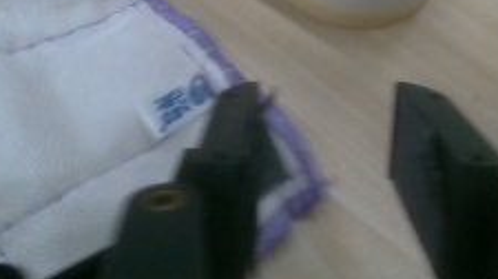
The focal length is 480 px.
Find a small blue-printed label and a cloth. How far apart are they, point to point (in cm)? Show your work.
Small blue-printed label: pixel (187, 98), depth ≈ 15.5 cm
Cloth: pixel (21, 83), depth ≈ 14.8 cm
Gap across the image ≈ 5.1 cm
Depth gap = 15.5 − 14.8 = 0.7 cm
Total distance = √(gap across the image² + depth gap²) = √(5.1² + 0.7²) = 5.1 cm
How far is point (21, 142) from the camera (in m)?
0.141
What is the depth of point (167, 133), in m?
0.150
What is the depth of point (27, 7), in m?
0.159
